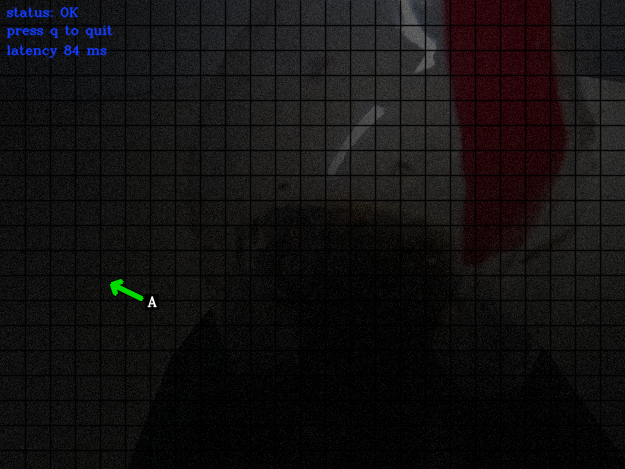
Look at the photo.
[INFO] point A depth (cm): 20.1
